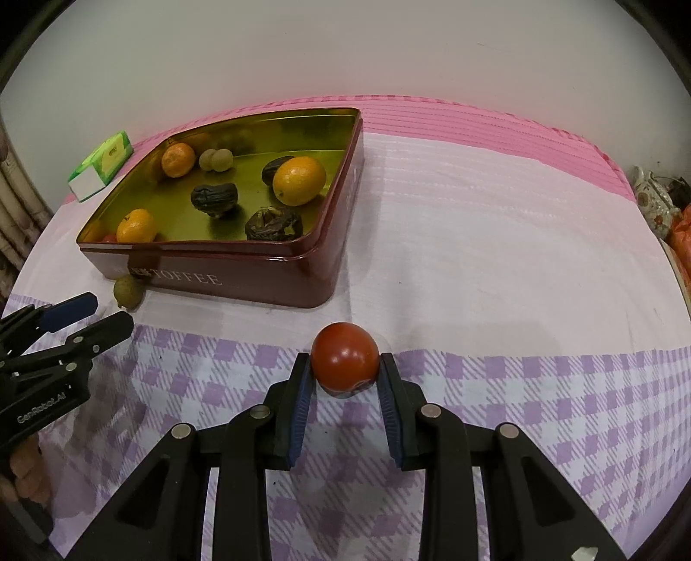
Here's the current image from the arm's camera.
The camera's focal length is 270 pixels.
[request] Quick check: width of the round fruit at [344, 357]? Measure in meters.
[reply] 0.030 meters.
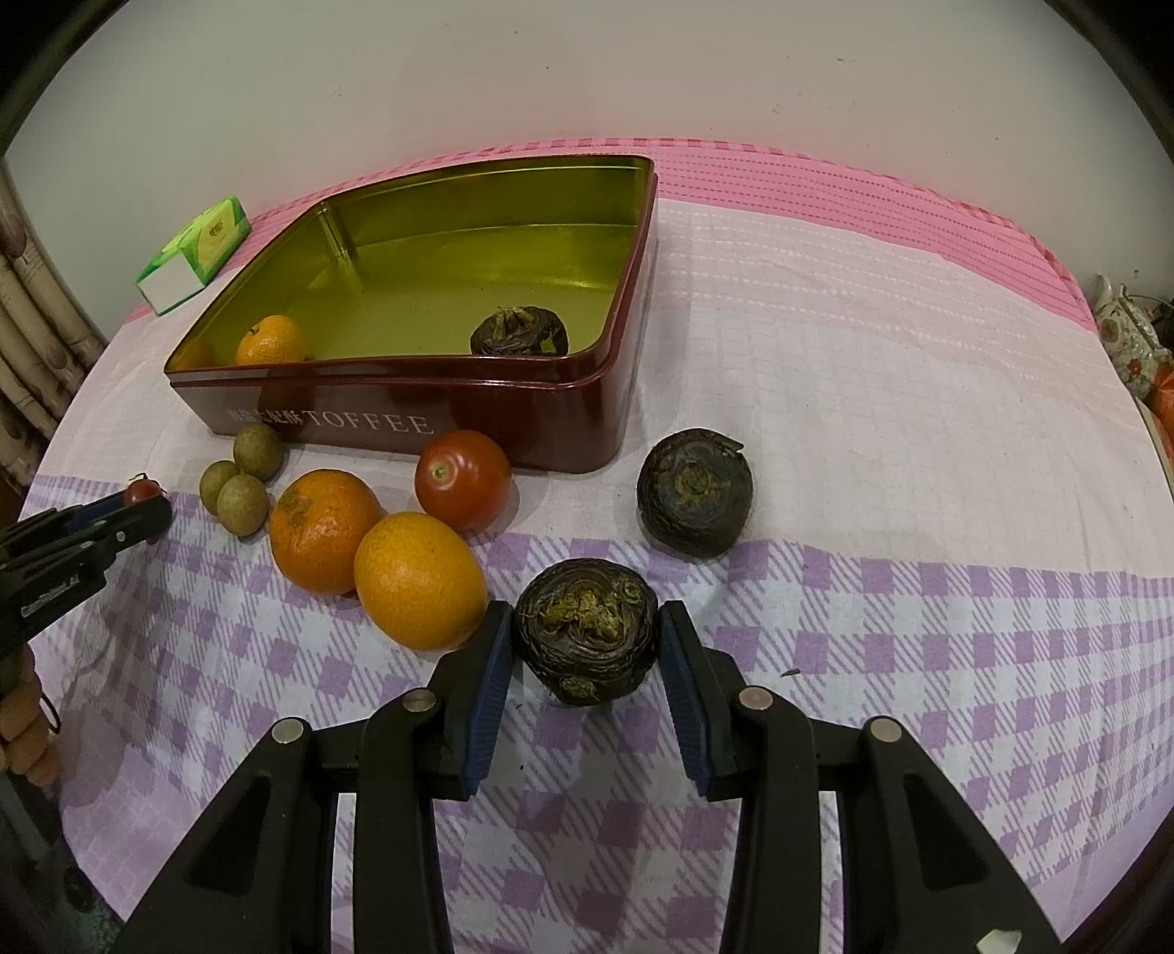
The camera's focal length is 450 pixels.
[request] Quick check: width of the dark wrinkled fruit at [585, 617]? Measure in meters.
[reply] 0.035 meters.
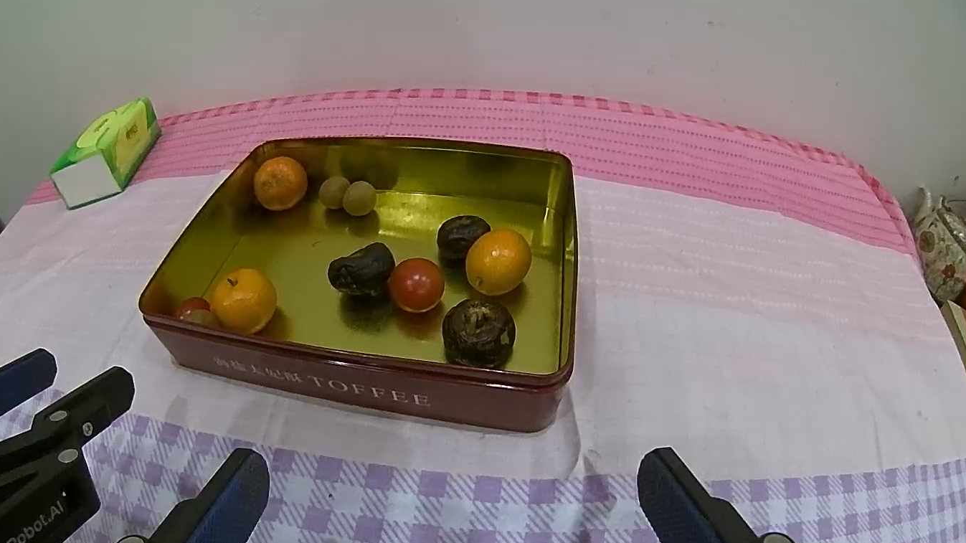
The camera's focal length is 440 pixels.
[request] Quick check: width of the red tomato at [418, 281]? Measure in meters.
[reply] 0.032 meters.
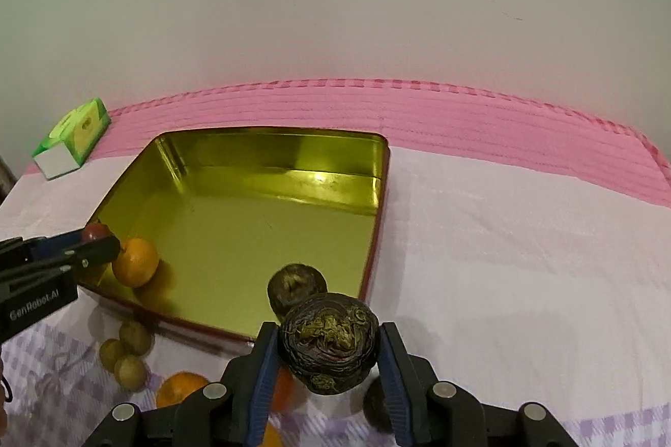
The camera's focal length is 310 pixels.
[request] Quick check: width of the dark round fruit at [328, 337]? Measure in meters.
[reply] 0.037 meters.
